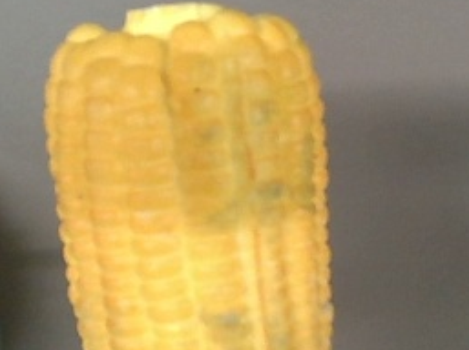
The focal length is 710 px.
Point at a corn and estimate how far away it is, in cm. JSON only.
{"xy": [185, 128], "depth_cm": 11.1}
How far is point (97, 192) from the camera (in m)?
0.12
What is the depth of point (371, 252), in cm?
36.1
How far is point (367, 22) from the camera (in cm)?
33.1
